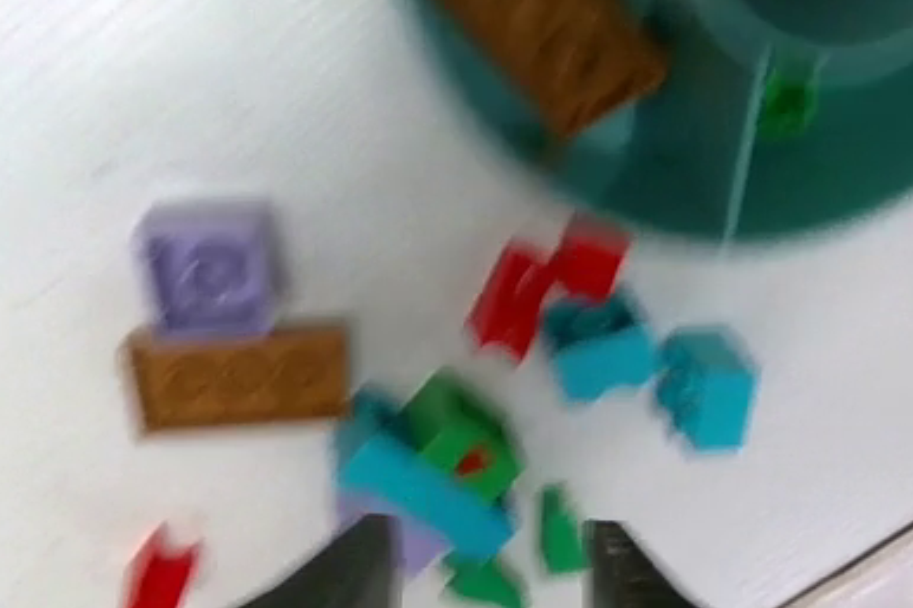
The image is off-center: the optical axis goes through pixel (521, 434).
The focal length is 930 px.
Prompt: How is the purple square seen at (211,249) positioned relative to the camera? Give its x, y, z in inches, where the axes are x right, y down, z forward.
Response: (-3.3, -2.0, 9.9)

